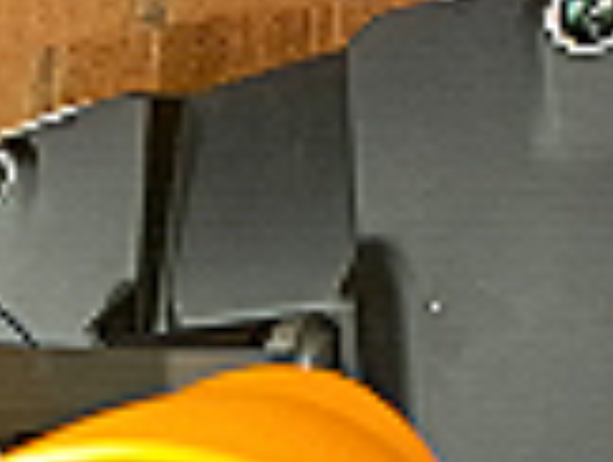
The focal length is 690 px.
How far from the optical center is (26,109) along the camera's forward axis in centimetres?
106.9

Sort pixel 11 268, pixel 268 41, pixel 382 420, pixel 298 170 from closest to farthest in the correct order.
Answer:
pixel 382 420 < pixel 298 170 < pixel 11 268 < pixel 268 41

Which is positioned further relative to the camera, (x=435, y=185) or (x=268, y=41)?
(x=268, y=41)

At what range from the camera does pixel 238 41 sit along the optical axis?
0.920 m

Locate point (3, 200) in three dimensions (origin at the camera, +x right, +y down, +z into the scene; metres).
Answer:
(-0.285, -0.028, 0.658)

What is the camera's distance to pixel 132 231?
58.8cm

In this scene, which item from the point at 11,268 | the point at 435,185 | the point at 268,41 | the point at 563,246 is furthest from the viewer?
the point at 268,41

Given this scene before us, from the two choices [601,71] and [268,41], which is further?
[268,41]

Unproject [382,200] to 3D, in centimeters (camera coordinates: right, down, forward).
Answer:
(5.5, -2.2, 49.2)

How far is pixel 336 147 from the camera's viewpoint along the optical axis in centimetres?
54.5

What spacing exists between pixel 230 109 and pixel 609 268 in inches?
13.59

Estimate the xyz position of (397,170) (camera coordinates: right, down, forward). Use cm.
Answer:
(6.6, -4.3, 49.4)

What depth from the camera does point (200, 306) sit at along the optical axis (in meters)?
0.569

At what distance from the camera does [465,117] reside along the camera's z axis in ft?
1.566

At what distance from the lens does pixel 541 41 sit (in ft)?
1.484

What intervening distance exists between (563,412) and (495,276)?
0.307 feet

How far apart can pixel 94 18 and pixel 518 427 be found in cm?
88.8

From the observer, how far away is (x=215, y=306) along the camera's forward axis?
22.11 inches

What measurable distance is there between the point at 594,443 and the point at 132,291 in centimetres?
37.3

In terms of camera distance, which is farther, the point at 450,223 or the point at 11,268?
the point at 11,268

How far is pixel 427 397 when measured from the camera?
1.405 ft

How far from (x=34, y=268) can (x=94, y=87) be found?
18.29 inches

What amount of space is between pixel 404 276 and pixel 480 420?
10.5 centimetres
